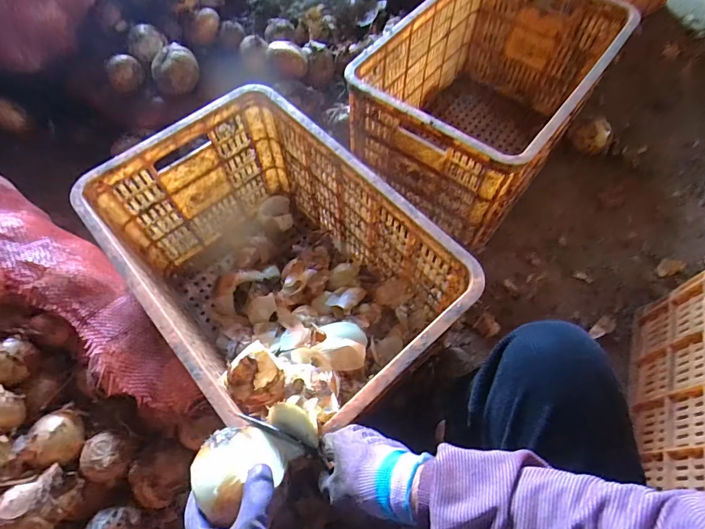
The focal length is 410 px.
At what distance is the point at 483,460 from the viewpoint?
1.057ft

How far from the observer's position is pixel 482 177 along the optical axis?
0.63m

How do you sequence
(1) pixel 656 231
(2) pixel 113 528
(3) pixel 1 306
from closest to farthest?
(2) pixel 113 528 → (3) pixel 1 306 → (1) pixel 656 231

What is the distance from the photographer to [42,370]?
62.2cm

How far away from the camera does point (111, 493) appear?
600mm

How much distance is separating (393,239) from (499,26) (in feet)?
1.72

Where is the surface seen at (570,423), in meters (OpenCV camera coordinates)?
(0.191, 0.139, 0.355)

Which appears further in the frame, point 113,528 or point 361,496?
point 113,528

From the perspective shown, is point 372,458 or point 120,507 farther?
point 120,507

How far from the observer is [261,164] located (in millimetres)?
774

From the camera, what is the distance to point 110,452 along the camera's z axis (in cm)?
58.8

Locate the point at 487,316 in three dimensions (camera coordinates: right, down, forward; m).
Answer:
(0.251, 0.095, 0.750)

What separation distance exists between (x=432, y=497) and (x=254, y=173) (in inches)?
25.14

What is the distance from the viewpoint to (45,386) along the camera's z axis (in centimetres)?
62.2

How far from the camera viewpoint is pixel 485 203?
2.185 ft

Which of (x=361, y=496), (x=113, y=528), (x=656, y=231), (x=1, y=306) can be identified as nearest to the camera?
(x=361, y=496)

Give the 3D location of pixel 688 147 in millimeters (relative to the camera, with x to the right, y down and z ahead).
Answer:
(649, -227, 783)

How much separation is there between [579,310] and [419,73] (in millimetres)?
551

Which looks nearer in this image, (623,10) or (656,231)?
(623,10)

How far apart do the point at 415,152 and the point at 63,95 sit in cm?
83.9

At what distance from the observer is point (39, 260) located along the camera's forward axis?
2.005ft

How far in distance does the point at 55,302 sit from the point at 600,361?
0.71 metres

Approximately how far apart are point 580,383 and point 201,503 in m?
0.35
